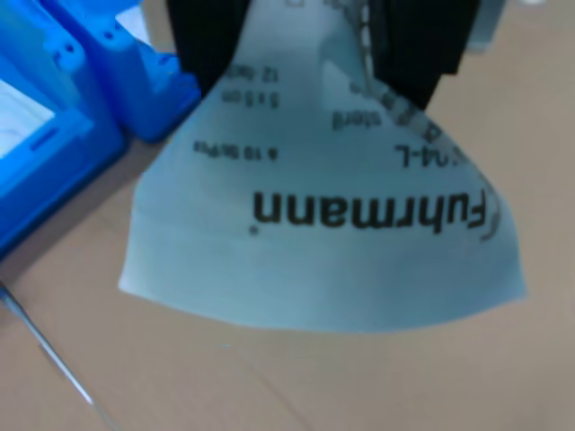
Note to self: check how much farther the point at (551,174) is from the camera than the point at (189,405). (Unit: metres)
0.053 meters
From the camera, how far is the point at (28,263) in metres?
0.370 meters
How far away from the viewer does the point at (60,142) sit in metres?
0.345 meters
Estimate depth: the point at (39,296). (Unit: metres)
0.357 meters
What's the as-the-crow-flies distance from the point at (215,416) to the point at (60,142) in metres?
0.189 meters
